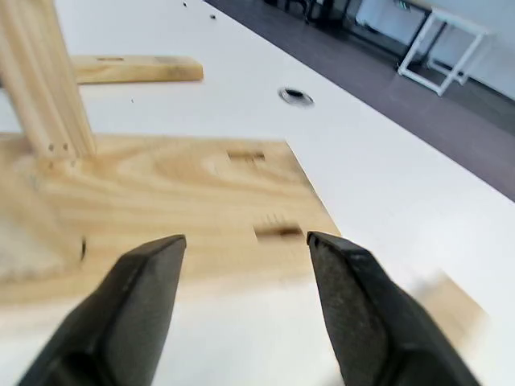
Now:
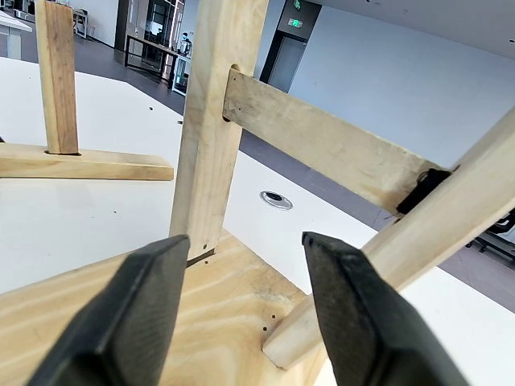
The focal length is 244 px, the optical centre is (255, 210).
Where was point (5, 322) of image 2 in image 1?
[71, 158]
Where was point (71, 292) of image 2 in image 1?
[111, 147]
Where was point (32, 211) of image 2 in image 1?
[90, 99]
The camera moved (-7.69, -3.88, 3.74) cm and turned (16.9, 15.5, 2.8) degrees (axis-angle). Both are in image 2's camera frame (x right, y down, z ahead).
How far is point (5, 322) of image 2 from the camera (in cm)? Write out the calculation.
In image 1: (71, 158)
Lens distortion: too large to triangulate
Depth by eye ≈ 12.5 cm
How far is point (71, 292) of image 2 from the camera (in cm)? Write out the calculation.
In image 1: (111, 147)
Lens distortion: small
With the camera's turn undone = (111, 147) rotated by (-16.9, -15.5, -2.8) degrees = (7, 225)
Shift in y = 225 - 292 = -67 px
Pixels from centre = 225 - 210 = 15 px
Depth = (focal length · move down - pixels from centre · move ahead) / shift = (244 · (-3.88) - 15 · 3.74) / (-67) = (-946.72 - 56.1) / (-67) = -1002.82 / (-67) = 15.0 cm
